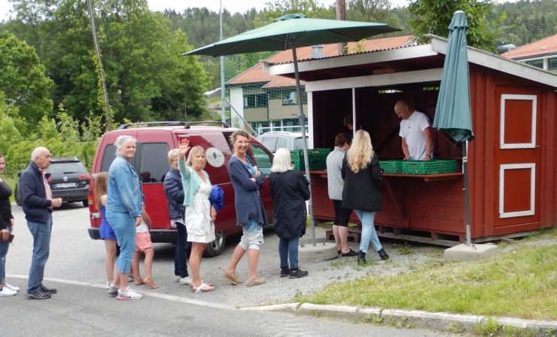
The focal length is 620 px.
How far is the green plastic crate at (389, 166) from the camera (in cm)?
895.3
